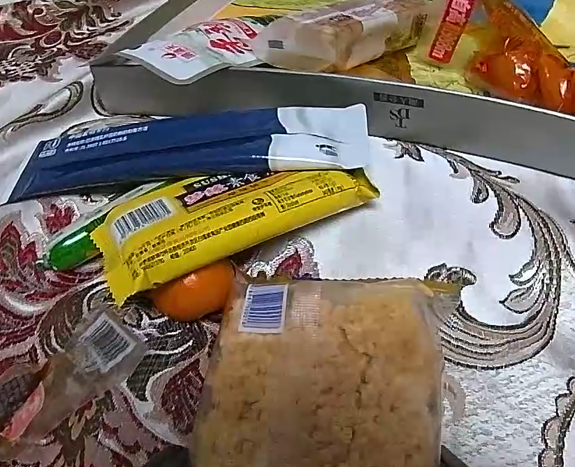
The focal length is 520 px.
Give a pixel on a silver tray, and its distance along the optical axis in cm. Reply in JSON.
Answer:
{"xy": [411, 119], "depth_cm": 23.7}

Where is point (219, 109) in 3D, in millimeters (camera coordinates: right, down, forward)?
(-36, -66, 271)

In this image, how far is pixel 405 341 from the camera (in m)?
0.13

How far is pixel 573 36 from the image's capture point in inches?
13.55

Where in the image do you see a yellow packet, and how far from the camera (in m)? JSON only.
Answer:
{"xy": [230, 223], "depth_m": 0.190}

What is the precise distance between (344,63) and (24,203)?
0.17 m

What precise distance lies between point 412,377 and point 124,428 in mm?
96

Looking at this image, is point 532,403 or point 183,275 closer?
point 532,403

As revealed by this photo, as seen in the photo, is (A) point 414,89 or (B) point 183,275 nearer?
(B) point 183,275

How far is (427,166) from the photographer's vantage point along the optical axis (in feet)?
0.75

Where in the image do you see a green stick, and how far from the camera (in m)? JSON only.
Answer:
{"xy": [69, 248], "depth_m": 0.208}

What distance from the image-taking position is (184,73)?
0.24 meters

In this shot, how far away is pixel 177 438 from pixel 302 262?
0.261 feet

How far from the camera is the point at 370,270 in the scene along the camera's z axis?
0.20 meters

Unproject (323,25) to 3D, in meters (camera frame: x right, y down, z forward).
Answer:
(0.018, -0.109, 0.258)

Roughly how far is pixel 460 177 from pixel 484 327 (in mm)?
73

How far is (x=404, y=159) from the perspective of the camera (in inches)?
9.22

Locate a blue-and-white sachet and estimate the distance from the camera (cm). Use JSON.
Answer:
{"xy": [188, 149], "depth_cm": 21.9}

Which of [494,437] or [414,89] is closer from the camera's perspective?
[494,437]

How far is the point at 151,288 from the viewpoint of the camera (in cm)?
19.0

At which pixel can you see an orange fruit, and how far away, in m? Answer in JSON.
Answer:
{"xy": [192, 289], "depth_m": 0.187}

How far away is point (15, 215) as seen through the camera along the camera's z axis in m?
0.22
